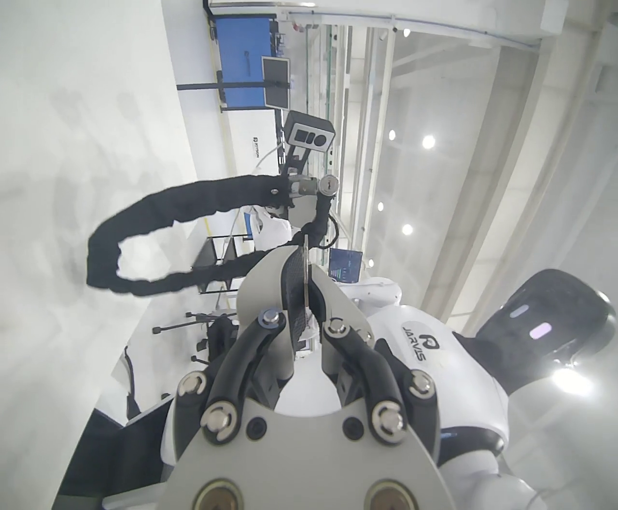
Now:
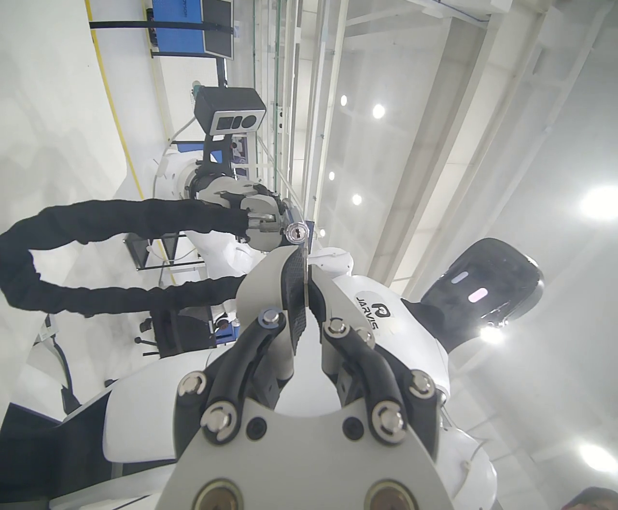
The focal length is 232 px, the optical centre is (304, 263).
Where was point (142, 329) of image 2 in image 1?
[198, 348]
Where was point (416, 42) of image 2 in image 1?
[465, 74]
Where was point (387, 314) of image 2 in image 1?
[436, 346]
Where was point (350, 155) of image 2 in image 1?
[400, 185]
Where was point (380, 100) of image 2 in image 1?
[430, 132]
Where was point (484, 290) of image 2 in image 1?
[548, 326]
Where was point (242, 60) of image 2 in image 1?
[296, 108]
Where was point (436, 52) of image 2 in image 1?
[487, 81]
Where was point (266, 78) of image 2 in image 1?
hidden
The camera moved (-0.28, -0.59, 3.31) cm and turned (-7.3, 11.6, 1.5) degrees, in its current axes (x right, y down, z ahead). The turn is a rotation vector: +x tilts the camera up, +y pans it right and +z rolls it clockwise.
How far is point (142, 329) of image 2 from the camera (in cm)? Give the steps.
Same point in image 1: (198, 348)
Lens distortion: small
Corrected for the turn = (198, 348) rotated by (7.3, -11.6, -1.5) degrees = (143, 327)
Shift in y = 327 − 329 = -2 px, too small to triangulate
Estimated depth ≈ 207.0 cm
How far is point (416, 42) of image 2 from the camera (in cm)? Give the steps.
Same point in image 1: (465, 74)
Lens distortion: too large to triangulate
Estimated depth ≈ 303.2 cm
